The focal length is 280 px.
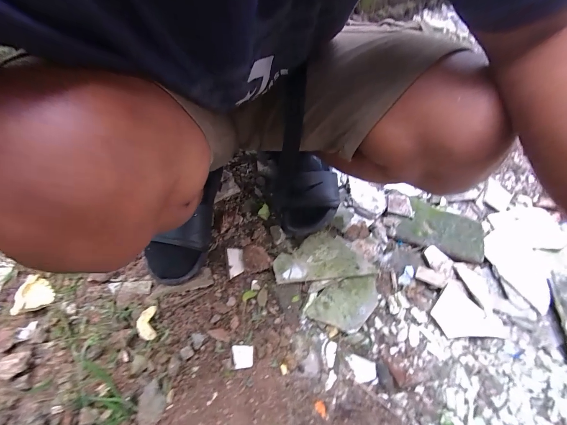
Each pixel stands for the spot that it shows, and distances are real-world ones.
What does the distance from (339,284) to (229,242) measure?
22.8 cm

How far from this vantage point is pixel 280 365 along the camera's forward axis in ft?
1.44

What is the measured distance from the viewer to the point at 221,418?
397 millimetres

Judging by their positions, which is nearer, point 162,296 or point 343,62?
point 343,62

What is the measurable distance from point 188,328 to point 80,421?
16.5 cm

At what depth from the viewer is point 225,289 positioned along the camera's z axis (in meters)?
0.49

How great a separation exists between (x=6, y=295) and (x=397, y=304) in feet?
2.19

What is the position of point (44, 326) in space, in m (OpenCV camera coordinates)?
(-0.373, 0.178, 0.430)

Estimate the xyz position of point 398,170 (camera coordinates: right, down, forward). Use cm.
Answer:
(11.6, -4.3, 27.8)

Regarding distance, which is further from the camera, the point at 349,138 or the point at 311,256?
the point at 311,256

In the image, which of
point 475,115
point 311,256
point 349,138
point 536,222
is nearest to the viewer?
point 475,115

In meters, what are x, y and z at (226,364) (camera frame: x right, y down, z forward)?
(-0.089, 0.237, 0.429)

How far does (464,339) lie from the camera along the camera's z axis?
0.47 metres

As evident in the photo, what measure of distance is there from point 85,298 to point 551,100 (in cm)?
62.2

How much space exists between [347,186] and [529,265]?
1.272 ft

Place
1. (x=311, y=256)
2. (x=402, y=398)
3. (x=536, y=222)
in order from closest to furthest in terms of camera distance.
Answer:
(x=402, y=398) → (x=311, y=256) → (x=536, y=222)

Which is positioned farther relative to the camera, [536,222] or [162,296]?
[536,222]

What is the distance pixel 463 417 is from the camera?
1.309 ft

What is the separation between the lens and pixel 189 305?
474 mm

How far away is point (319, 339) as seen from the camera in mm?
469

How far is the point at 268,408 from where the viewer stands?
0.41 meters

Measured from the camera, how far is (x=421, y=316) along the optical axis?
485 millimetres

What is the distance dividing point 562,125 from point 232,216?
1.603 ft
